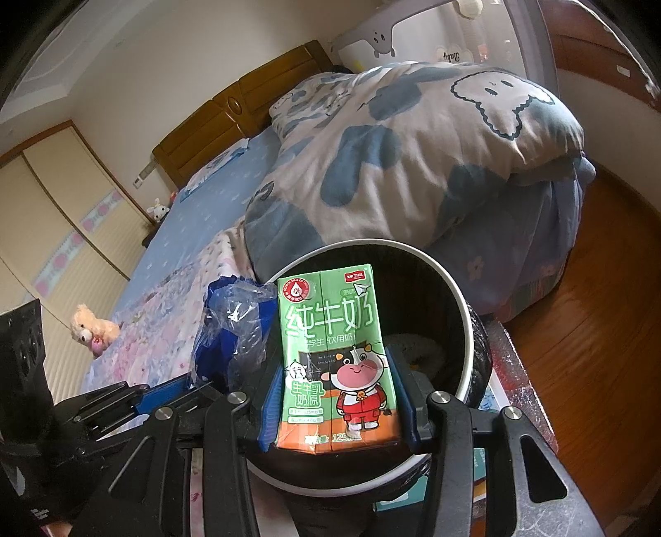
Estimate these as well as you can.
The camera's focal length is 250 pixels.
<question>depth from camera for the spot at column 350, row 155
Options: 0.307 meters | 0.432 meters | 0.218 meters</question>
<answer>0.307 meters</answer>
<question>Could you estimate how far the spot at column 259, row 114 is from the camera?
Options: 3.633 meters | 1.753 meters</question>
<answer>1.753 meters</answer>
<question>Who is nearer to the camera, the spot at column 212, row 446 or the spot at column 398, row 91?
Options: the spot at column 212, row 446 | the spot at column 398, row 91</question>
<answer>the spot at column 212, row 446</answer>
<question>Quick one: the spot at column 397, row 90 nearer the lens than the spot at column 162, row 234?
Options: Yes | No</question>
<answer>Yes</answer>
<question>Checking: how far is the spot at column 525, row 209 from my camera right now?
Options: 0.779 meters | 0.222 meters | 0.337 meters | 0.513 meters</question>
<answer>0.337 meters</answer>
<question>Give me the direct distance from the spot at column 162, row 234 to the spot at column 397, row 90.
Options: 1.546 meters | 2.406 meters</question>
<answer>1.546 meters</answer>
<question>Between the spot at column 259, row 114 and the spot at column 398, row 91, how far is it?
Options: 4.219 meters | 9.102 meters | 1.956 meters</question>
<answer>1.956 meters</answer>
